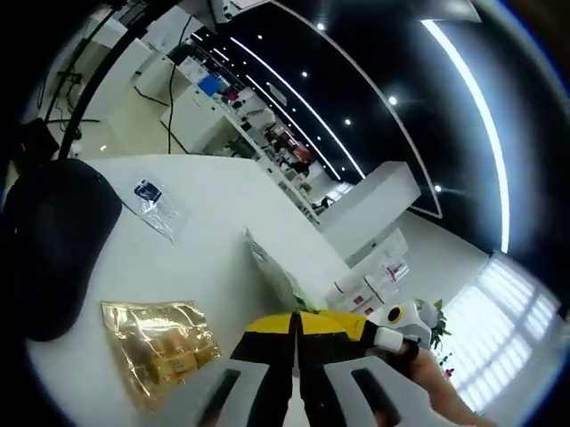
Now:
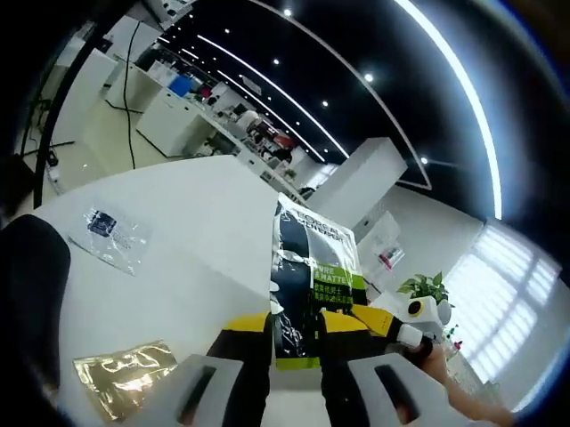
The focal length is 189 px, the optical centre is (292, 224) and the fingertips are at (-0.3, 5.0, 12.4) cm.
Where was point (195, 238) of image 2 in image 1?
[225, 226]
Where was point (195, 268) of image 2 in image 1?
[222, 250]
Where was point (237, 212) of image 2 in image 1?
[260, 212]
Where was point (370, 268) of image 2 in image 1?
[376, 278]
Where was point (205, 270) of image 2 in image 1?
[231, 254]
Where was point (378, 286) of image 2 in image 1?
[381, 295]
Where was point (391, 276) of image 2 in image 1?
[394, 288]
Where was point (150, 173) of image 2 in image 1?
[189, 160]
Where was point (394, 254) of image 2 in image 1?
[400, 269]
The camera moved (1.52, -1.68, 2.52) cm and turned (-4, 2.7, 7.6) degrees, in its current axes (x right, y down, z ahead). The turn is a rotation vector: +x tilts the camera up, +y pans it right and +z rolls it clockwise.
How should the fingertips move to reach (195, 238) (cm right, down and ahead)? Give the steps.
Match in image 1: (225, 226)
Lens distortion: too large to triangulate
Estimated depth ~ 17.8 cm
Right of the camera ~ -10.2 cm
Down from the camera ~ 1.5 cm
Offset = (right, down, depth) - fingertips = (-10.2, 1.5, 17.8) - (-0.3, 5.0, 12.4) = (-9.9, -3.5, 5.4) cm
Is that point where the fingertips would close? no
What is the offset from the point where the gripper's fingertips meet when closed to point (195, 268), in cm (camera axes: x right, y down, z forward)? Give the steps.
Match in image 1: (222, 250)
Lens distortion: too large to triangulate
Estimated depth ~ 14.7 cm
Right of the camera ~ -8.6 cm
Down from the camera ~ 3.8 cm
Offset = (right, down, depth) - fingertips = (-8.6, 3.8, 14.7) - (-0.3, 5.0, 12.4) = (-8.3, -1.2, 2.3) cm
Is that point where the fingertips would close? no
